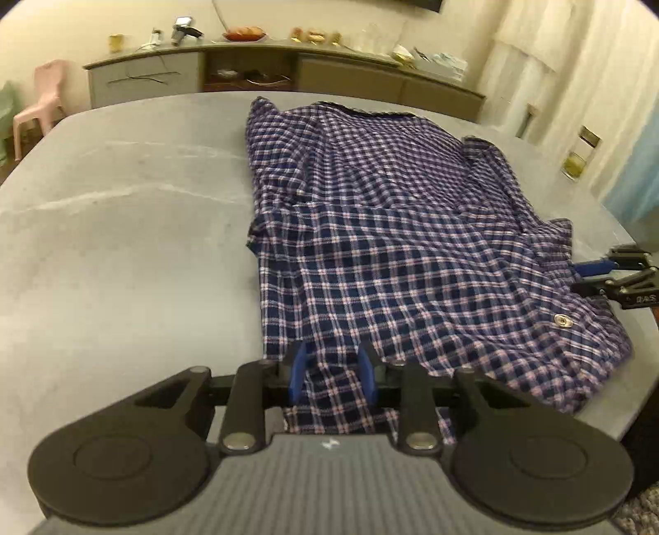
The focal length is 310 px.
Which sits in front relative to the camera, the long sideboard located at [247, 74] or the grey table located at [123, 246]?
grey table
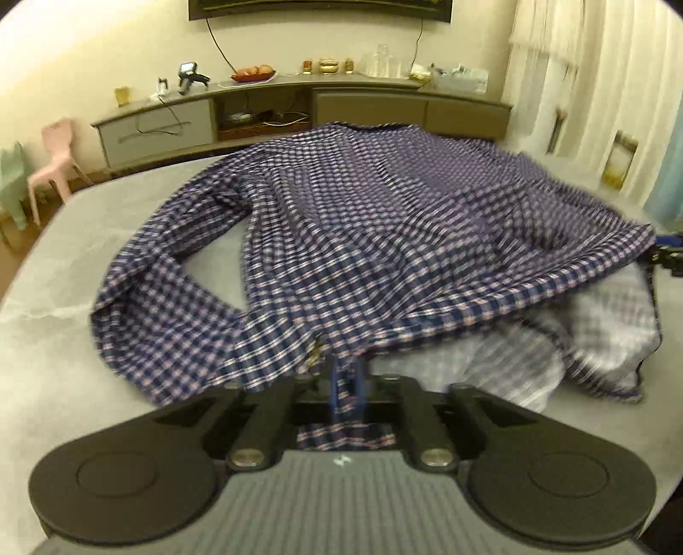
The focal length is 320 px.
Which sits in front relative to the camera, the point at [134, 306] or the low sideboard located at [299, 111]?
point at [134, 306]
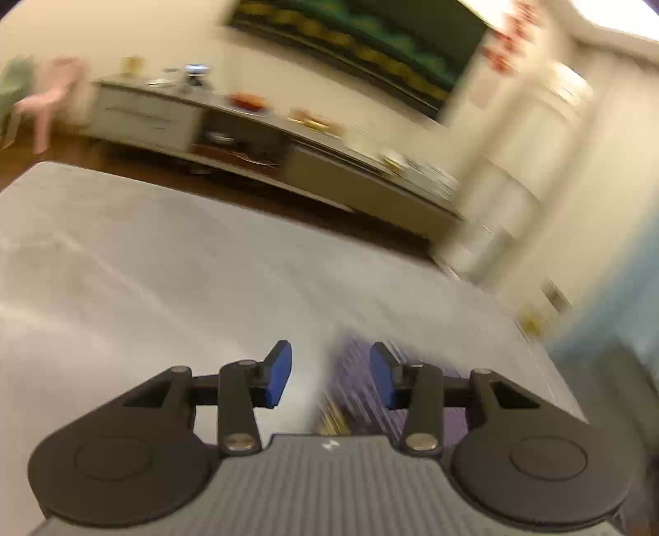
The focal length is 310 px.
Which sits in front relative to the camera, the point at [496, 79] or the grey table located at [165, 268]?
grey table located at [165, 268]
